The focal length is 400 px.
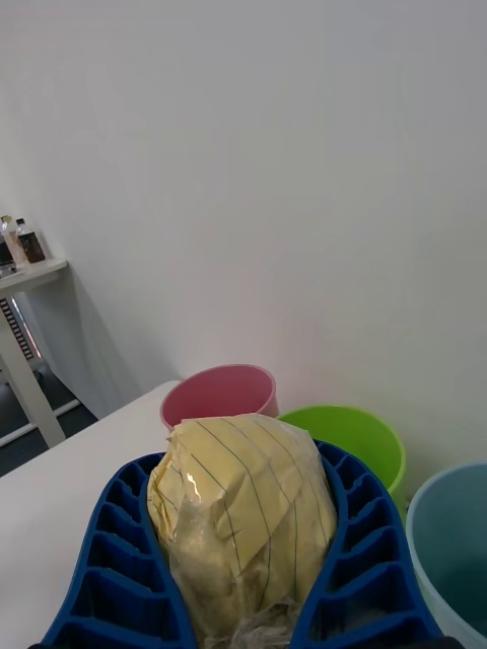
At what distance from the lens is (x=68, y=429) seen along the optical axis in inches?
98.59

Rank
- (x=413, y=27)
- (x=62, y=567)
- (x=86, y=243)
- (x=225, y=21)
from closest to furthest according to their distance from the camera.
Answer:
(x=413, y=27) < (x=225, y=21) < (x=62, y=567) < (x=86, y=243)

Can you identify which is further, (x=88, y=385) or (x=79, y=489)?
(x=88, y=385)

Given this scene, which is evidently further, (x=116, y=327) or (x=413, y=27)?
(x=116, y=327)

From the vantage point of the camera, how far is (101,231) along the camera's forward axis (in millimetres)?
1130

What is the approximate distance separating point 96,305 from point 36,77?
0.720 m

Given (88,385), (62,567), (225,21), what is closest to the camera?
(225,21)

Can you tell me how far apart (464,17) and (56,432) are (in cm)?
189.6

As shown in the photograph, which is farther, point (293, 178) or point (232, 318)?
point (232, 318)

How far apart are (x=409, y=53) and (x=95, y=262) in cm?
110.4

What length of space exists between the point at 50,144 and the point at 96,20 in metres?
0.518

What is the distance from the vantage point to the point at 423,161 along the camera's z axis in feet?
1.292

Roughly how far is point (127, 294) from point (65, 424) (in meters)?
1.752

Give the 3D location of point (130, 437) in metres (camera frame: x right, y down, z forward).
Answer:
(-0.246, 0.249, 0.899)

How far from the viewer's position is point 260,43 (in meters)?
0.479

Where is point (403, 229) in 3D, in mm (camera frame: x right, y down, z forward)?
(182, -109, 440)

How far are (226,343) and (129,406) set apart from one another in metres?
0.360

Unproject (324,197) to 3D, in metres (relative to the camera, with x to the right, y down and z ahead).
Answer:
(0.107, -0.165, 0.502)

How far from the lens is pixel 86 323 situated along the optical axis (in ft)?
5.492

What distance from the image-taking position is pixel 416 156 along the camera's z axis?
39.7cm

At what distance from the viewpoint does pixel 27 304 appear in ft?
8.573

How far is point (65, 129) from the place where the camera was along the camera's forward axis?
3.381 ft

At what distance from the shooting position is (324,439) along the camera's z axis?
0.499 m
